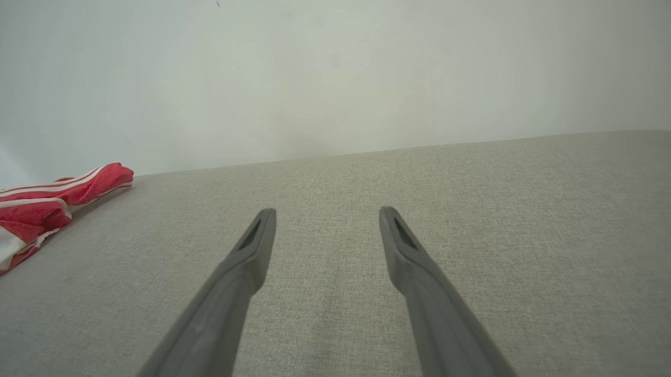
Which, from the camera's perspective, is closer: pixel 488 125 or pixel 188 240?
pixel 188 240

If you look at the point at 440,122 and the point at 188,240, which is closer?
the point at 188,240

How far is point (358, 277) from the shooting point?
18.4 centimetres

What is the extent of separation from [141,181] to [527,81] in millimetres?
702

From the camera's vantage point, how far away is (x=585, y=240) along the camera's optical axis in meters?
0.173

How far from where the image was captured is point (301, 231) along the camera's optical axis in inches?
9.28

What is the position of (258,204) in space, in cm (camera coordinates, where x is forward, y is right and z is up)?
(28.9, -8.9, 0.5)

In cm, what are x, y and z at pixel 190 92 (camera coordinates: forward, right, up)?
(55.1, -32.2, 25.5)

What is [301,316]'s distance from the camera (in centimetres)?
17.0

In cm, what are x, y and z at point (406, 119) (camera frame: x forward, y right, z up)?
(49.7, 13.4, 17.4)

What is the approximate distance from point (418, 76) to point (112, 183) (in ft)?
1.786

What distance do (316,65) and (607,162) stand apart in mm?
445

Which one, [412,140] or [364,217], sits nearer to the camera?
[364,217]

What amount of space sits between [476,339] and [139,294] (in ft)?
0.846

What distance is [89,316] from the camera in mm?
204

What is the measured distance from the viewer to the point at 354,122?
52.1 cm

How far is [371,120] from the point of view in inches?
20.12

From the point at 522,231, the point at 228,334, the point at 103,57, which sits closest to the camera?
the point at 228,334

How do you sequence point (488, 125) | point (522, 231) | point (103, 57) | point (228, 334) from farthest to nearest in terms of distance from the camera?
point (103, 57) → point (488, 125) → point (522, 231) → point (228, 334)

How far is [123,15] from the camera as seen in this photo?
0.488 metres

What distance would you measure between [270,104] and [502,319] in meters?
0.533

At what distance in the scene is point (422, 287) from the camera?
7.4 centimetres

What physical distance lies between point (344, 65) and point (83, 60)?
2.021ft
